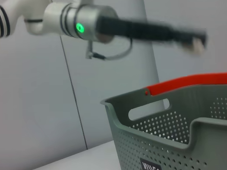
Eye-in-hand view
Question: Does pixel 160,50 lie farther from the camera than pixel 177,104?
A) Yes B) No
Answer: A)

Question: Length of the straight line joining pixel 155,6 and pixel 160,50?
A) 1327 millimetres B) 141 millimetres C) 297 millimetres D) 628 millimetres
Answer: B)

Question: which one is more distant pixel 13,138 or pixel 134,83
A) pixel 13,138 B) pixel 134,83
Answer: B)

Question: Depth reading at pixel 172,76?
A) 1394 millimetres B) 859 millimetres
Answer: B)

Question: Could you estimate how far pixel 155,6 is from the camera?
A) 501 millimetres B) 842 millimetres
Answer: B)

